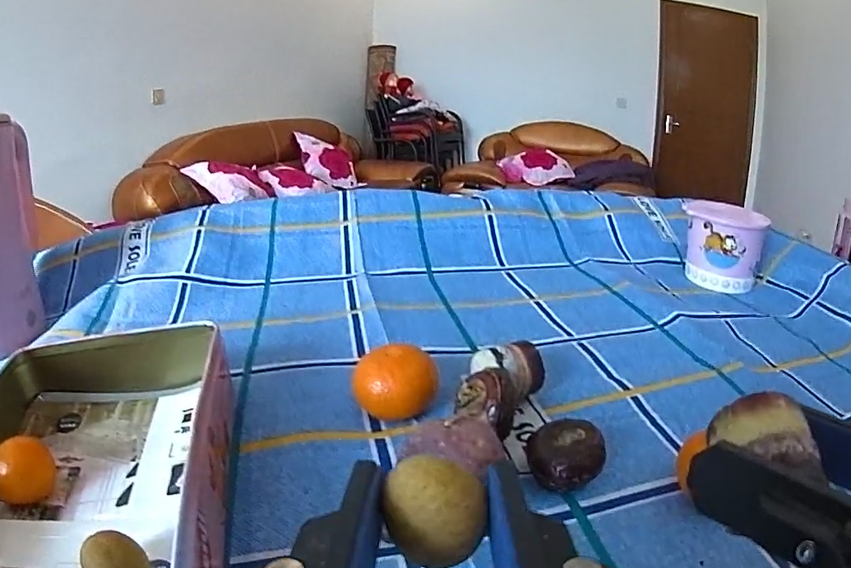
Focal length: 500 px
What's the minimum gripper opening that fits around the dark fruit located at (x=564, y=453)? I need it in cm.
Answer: 3.7cm wide.
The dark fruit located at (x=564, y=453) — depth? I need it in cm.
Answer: About 21.9cm from the camera.
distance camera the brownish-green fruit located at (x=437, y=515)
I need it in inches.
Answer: The brownish-green fruit located at (x=437, y=515) sits about 4.1in away.
